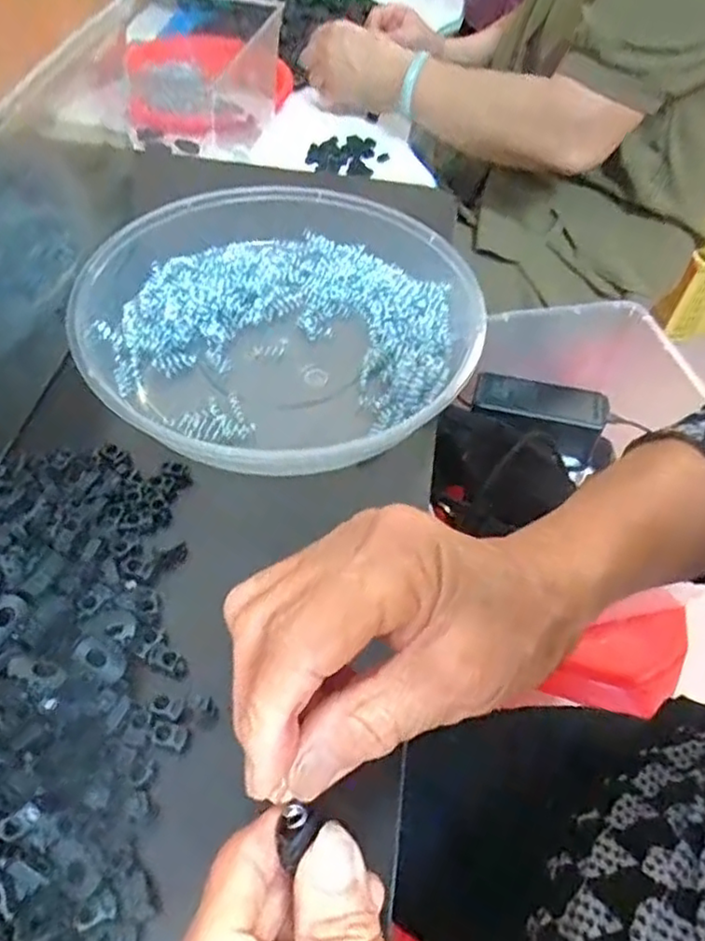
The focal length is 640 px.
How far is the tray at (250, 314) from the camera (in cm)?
39.3
